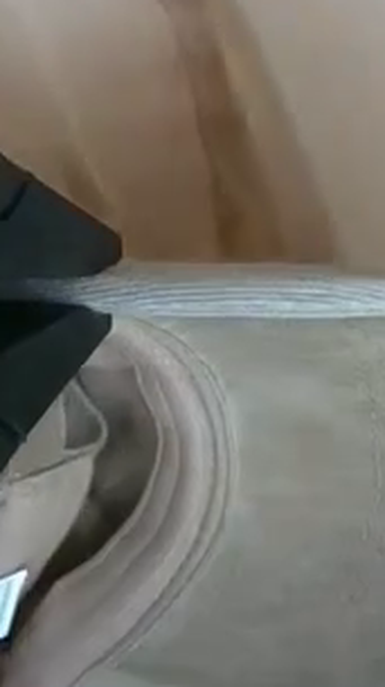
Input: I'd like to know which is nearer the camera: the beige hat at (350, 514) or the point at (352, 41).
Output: point at (352, 41)
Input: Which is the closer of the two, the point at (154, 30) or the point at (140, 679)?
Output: point at (154, 30)
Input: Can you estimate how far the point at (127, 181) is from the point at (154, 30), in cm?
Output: 4
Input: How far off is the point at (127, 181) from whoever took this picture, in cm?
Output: 18
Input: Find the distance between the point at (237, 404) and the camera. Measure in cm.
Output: 17
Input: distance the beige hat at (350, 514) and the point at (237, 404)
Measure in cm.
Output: 4
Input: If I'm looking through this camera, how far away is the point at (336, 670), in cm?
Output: 18
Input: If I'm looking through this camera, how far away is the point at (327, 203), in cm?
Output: 17
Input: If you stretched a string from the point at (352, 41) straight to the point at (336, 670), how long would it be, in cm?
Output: 14
